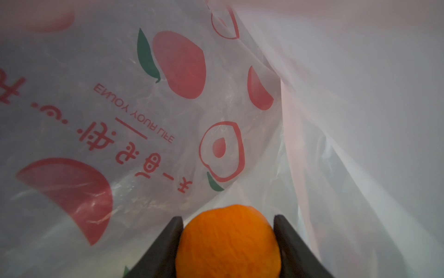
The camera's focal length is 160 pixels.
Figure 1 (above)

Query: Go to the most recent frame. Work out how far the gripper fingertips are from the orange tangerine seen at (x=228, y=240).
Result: 2.6 centimetres
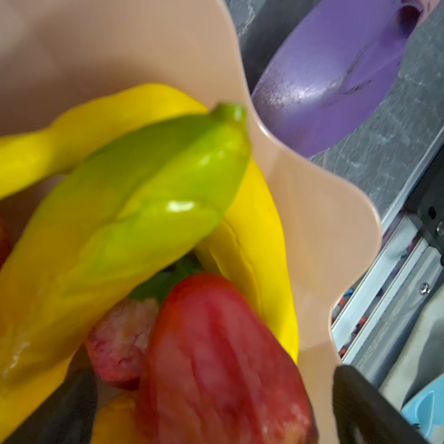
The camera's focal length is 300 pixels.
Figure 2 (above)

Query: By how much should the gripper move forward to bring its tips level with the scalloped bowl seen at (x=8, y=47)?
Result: 2.3 centimetres
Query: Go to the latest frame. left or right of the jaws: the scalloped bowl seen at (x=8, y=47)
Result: left
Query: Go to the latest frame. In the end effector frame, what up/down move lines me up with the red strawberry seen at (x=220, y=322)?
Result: 2.5 centimetres up
